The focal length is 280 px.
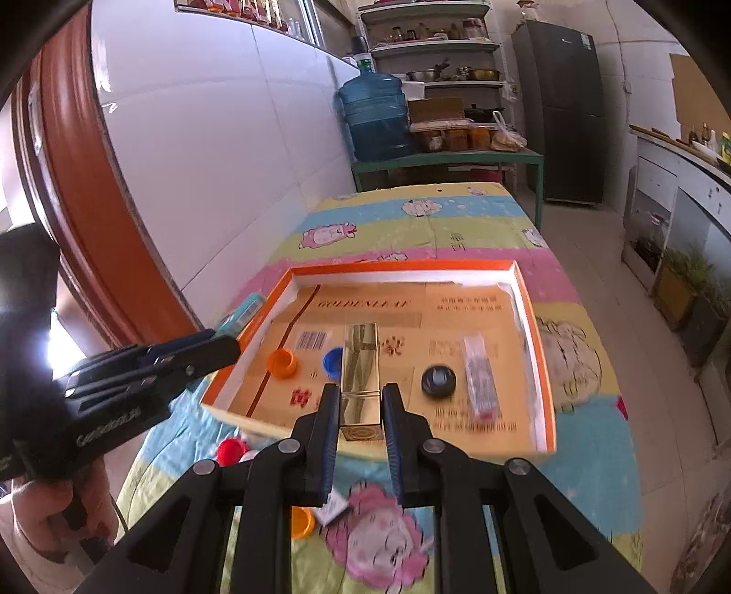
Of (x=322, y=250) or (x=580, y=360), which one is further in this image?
(x=322, y=250)

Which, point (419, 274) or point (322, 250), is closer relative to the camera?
point (419, 274)

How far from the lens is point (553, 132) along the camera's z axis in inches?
49.95

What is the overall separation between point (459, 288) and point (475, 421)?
6.79 inches

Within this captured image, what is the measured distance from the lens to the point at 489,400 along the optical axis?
7.43 inches

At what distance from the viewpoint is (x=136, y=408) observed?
3.01 inches

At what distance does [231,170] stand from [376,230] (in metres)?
0.290

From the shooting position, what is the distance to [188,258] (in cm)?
33.9

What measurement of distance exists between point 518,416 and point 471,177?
1.743 meters

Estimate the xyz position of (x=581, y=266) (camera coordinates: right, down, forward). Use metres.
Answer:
(1.101, -0.268, 1.078)

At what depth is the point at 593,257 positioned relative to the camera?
1.104 m

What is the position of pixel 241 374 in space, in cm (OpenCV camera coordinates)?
(-13.1, 6.1, 28.3)

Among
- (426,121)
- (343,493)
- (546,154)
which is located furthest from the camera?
(546,154)

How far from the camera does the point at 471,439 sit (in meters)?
0.189

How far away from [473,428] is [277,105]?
0.742 meters

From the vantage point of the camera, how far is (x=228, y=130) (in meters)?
0.379

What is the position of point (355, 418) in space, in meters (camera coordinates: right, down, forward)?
(-0.003, 0.044, 0.119)

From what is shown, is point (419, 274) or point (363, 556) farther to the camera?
point (419, 274)

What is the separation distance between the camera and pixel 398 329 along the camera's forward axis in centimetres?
28.6

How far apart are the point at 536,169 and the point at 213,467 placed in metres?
1.278

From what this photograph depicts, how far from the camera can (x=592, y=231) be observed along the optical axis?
1.281 m

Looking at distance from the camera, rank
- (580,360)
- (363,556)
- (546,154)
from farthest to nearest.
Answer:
(546,154) → (580,360) → (363,556)

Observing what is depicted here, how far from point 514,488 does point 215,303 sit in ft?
1.435
